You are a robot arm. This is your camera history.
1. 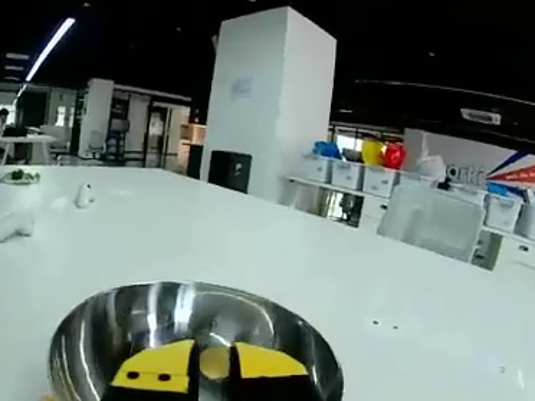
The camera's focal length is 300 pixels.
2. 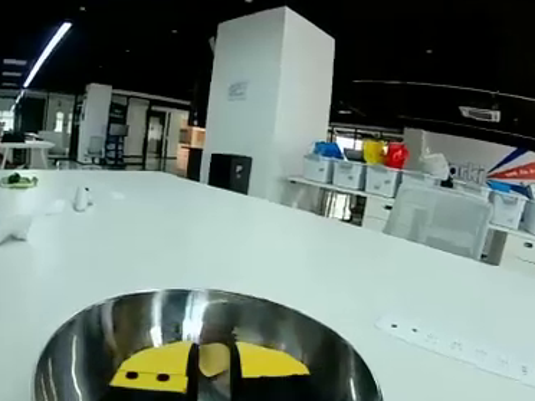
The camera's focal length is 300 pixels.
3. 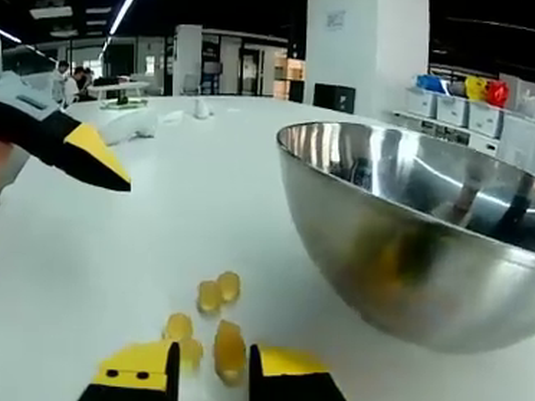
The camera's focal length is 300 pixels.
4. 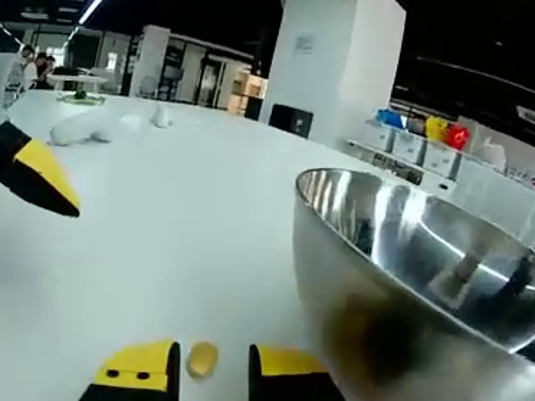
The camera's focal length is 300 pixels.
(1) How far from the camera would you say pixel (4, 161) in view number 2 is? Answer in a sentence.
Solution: It's about 3.61 meters away.
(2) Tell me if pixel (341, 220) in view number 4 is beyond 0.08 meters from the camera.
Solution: yes
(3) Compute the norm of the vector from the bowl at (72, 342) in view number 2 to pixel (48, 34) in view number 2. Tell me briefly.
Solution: Just about 5.19 meters.
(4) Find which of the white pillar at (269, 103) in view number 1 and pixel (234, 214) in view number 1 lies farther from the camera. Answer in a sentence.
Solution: The white pillar at (269, 103) in view number 1 is the farther one.
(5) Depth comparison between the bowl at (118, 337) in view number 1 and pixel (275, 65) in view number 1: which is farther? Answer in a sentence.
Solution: The more distant is pixel (275, 65) in view number 1.
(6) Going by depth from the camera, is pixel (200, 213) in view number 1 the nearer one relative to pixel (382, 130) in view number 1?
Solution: yes
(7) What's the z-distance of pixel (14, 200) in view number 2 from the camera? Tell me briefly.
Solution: 0.68 meters, roughly.
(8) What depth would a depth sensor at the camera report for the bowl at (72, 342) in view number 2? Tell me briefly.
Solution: Approximately 0.15 meters.
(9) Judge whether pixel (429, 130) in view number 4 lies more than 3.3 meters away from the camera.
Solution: no
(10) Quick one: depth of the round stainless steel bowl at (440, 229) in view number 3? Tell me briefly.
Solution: Approximately 0.07 meters.
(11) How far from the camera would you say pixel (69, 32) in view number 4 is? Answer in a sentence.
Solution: It's 4.50 meters away.
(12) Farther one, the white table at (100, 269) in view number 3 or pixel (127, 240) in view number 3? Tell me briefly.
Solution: Pixel (127, 240) in view number 3, by depth.
